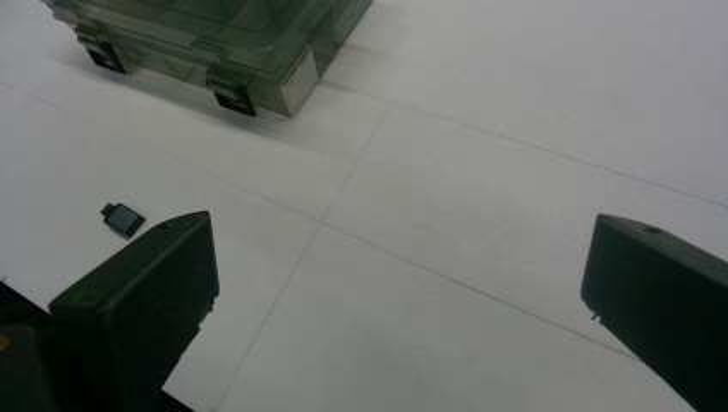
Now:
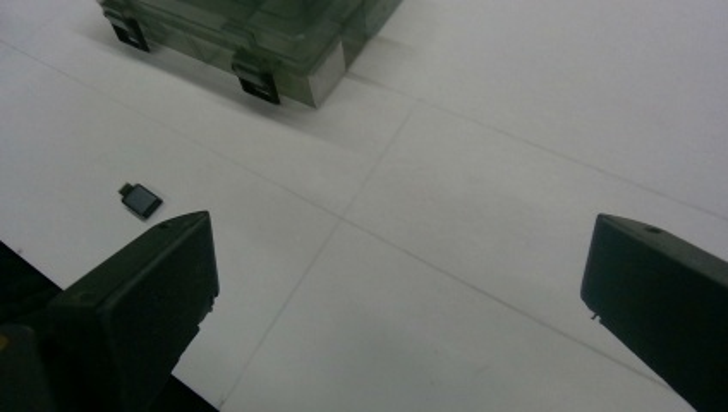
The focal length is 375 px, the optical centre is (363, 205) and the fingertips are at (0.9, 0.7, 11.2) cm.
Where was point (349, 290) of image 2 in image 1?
[333, 292]
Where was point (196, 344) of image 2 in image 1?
[193, 347]
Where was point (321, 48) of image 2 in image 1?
[292, 59]
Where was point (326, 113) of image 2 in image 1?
[302, 121]
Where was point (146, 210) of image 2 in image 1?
[129, 228]
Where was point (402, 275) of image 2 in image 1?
[386, 274]
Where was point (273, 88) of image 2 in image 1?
[248, 100]
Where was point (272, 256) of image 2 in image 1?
[256, 263]
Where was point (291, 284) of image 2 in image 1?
[276, 289]
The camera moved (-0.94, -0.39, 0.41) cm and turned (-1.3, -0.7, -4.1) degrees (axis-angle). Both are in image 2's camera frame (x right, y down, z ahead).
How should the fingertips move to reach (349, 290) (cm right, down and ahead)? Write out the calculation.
Same point in image 1: (333, 292)
Lens distortion: small
Without the rotation = (333, 292) rotated by (1.3, 0.7, 4.1) degrees = (332, 281)
Disparity in x = 332 - 349 = -17 px
Pixels from centre = 332 - 363 = -31 px
Depth = (focal length × move right - pixels from centre × move ahead) / disparity = (375 × (-0.94) - (-31) × 0.41) / (-17) = (-352.5 - (-12.71)) / (-17) = -339.79 / (-17) = 20.0 cm
Right of the camera = (x - centre x) × depth / focal length = (349 - 363) × 20.0 / 375 = -0.7 cm
Down from the camera = (y - centre y) × depth / focal length = (290 - 205) × 20.0 / 375 = 4.5 cm
Offset = (right, down, depth) - fingertips = (-0.7, 4.5, 20.0) - (0.9, 0.7, 11.2) = (-1.6, 3.8, 8.8) cm
Between the fingers? no
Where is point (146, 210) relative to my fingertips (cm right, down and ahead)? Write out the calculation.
Same point in image 1: (129, 228)
Lens distortion: small, but there's too little parallax to triangulate reliably
Estimated depth ≈ 21.2 cm
Right of the camera = (x - centre x) × depth / focal length = (146 - 363) × 21.2 / 375 = -12.3 cm
Down from the camera = (y - centre y) × depth / focal length = (210 - 205) × 21.2 / 375 = 0.3 cm
Offset = (right, down, depth) - fingertips = (-12.3, 0.3, 21.2) - (0.9, 0.7, 11.2) = (-13.2, -0.4, 10.0) cm
Between the fingers? no
